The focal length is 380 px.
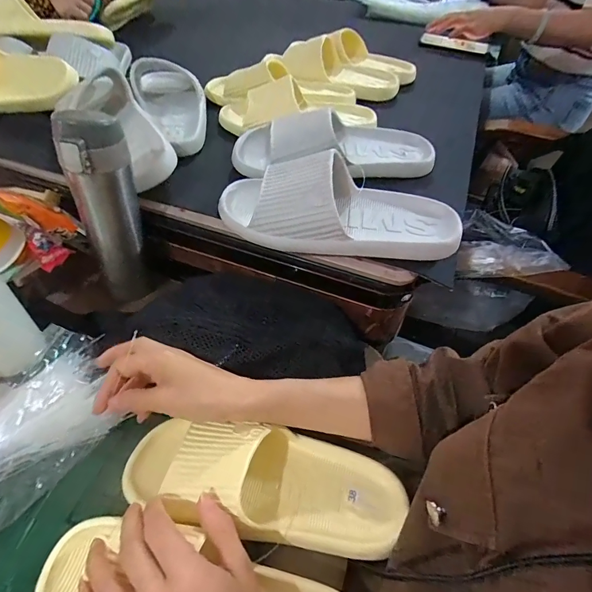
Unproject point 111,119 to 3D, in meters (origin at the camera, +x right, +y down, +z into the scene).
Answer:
(-0.184, -0.176, 0.383)

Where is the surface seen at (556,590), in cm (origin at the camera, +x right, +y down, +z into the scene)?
(12.8, 14.5, 18.9)

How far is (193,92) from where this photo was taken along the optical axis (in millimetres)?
612

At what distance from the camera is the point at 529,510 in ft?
0.703

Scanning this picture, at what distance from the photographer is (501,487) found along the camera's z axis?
22.7cm

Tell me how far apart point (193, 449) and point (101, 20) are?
3.265 ft

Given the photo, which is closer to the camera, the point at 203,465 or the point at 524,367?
the point at 524,367

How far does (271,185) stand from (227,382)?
0.727 feet

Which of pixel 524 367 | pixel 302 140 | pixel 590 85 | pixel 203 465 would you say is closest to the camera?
pixel 524 367

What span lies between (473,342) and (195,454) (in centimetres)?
67.6

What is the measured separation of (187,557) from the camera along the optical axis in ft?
0.834

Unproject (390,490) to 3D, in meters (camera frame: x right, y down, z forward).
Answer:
(0.086, 0.175, 0.347)

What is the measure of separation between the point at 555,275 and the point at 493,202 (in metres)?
0.280

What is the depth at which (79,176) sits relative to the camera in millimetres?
382

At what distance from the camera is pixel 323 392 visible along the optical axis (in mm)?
350

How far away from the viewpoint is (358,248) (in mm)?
412

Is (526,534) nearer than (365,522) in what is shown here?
Yes

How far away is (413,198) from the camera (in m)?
0.449

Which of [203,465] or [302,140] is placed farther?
[302,140]

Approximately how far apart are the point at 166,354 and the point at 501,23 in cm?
102.9

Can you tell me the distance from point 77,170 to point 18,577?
0.351 m

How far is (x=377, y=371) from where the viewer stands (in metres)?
0.365

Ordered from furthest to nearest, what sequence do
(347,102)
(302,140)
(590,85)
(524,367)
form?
(590,85) > (347,102) > (302,140) > (524,367)
